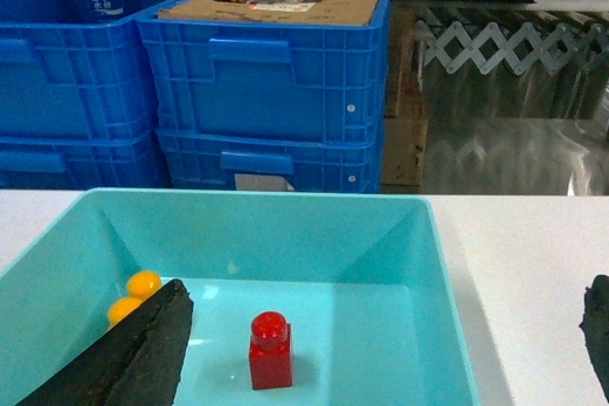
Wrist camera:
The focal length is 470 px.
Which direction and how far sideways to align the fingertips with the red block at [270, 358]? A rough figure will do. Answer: 6 cm left
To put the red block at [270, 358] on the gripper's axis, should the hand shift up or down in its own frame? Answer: down
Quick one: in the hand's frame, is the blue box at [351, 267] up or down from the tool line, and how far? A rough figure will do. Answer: 24 cm down
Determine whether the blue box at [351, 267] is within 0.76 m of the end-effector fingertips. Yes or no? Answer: yes
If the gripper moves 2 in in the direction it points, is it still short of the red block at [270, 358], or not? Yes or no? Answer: yes
